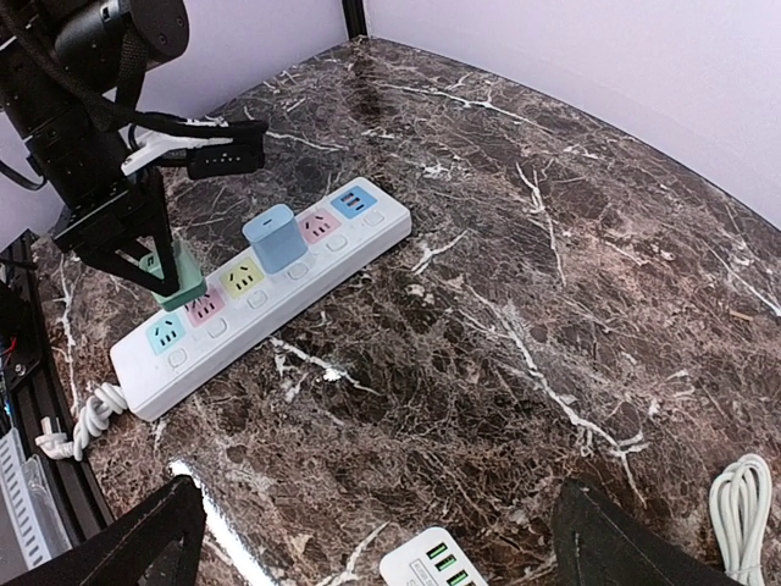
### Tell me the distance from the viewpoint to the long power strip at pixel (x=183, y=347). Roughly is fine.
320 millimeters.

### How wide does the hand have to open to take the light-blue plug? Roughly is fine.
41 millimeters.

